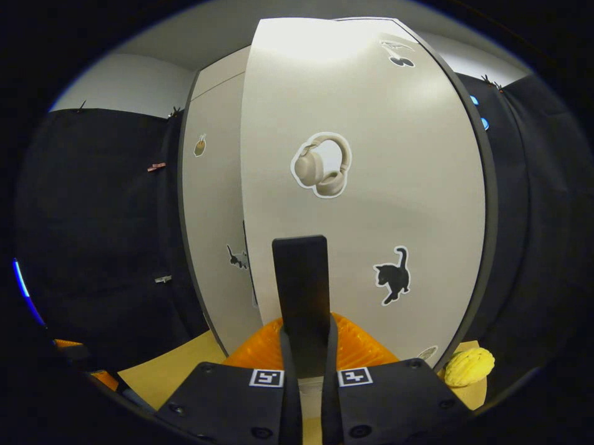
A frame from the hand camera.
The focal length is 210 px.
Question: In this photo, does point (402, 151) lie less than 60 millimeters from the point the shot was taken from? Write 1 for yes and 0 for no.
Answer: 0

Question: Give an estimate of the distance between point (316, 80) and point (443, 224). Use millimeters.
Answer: ~150 millimeters

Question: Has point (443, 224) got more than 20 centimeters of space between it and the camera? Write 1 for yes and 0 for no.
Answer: 0

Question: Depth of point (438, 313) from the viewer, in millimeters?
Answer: ~122 millimeters

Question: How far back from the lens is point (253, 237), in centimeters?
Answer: ~13.3 centimeters

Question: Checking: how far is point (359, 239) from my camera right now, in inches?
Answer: ~4.8 inches

